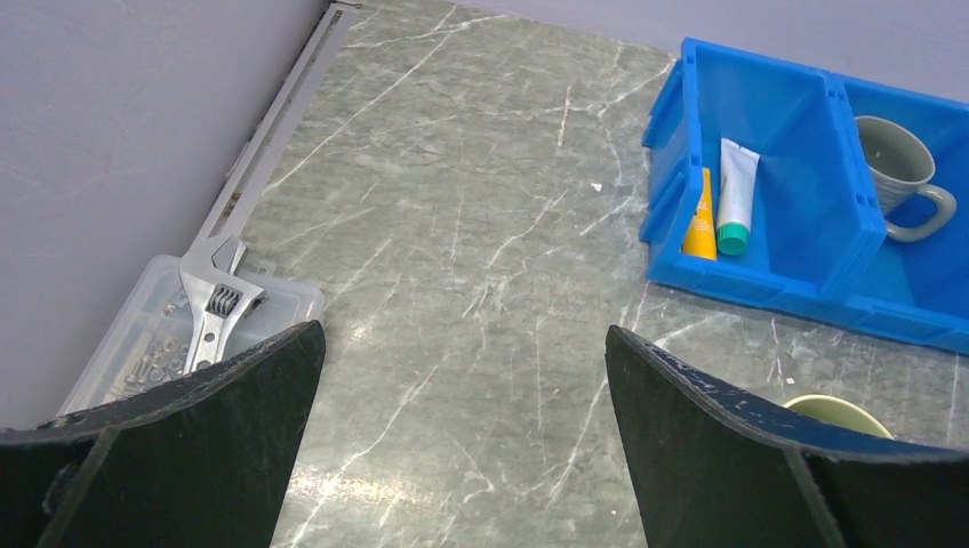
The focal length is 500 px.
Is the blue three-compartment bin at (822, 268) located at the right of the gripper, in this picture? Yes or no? yes
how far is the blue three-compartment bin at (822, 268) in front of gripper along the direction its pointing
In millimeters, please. The blue three-compartment bin at (822, 268) is 194 mm ahead.
